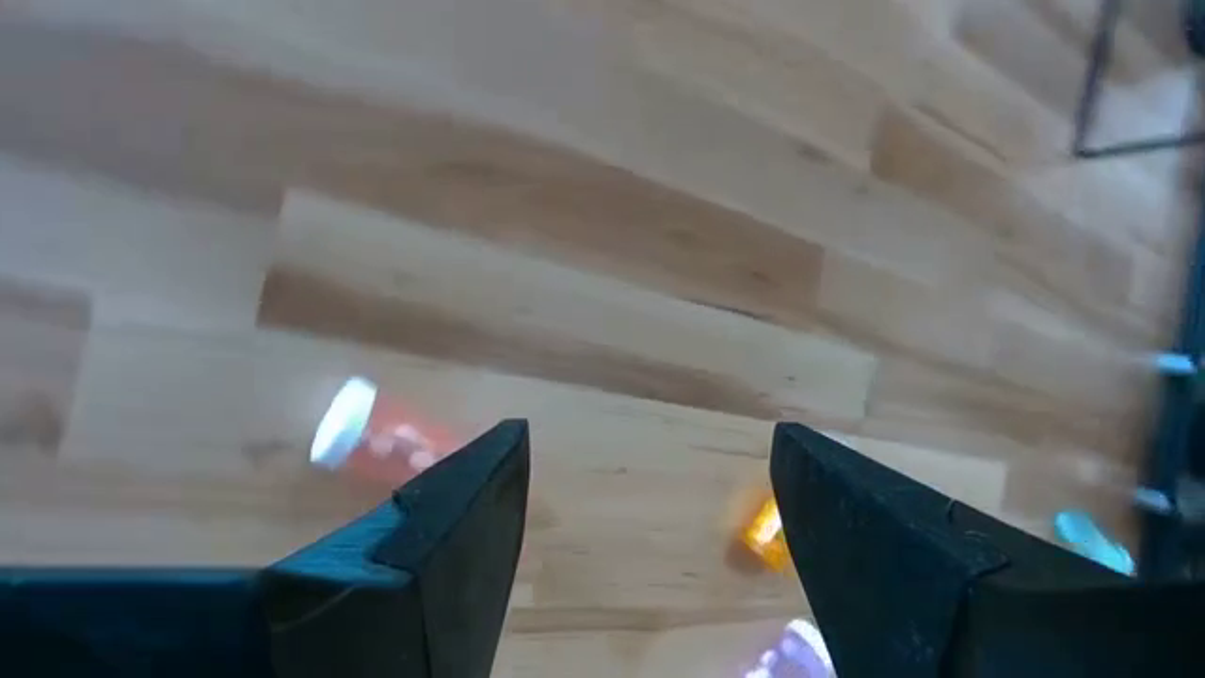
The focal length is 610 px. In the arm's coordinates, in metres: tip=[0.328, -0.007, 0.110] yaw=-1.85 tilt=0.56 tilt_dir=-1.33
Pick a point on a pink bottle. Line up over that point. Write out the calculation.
Pink bottle: at (377, 434)
Spot straight below the gripper: (469, 374)
Offset right in the image ≈ -0.032 m
Offset up in the image ≈ -0.018 m
Image right, in the arm's axes = (cos(yaw), sin(yaw)) = (cos(-1.85), sin(-1.85)) = (-0.276, -0.961)
Image up, in the arm's axes = (-sin(yaw), cos(yaw)) = (0.961, -0.276)
Move = offset right × image right + offset up × image up = -0.032 × (-0.276, -0.961) + (-0.018) × (0.961, -0.276) = (-0.008, 0.036) m
Target = tip + move = (0.328, -0.007) + (-0.008, 0.036) = (0.320, 0.029) m
Distance to move = √((-0.008)² + 0.036²) = 0.037 m
Already lined up (within 0.02 m)? 0.037 ≥ 0.02, so no
